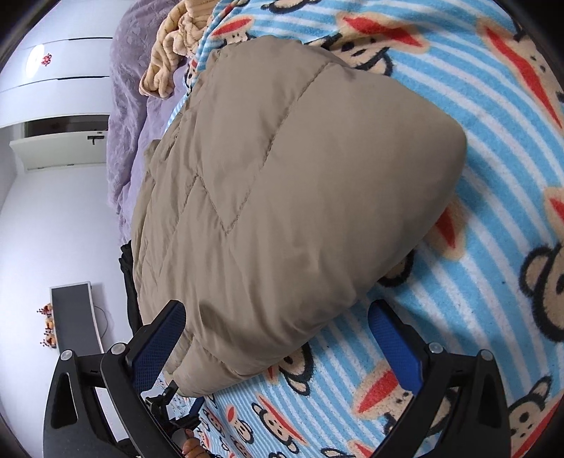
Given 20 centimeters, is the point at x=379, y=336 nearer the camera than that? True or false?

True

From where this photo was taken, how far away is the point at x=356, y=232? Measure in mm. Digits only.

62

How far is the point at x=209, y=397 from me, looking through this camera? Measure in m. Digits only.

0.330

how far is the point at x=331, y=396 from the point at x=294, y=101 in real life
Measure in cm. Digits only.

18.8

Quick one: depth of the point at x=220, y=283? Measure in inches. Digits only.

4.2

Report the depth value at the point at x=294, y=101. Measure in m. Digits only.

0.069

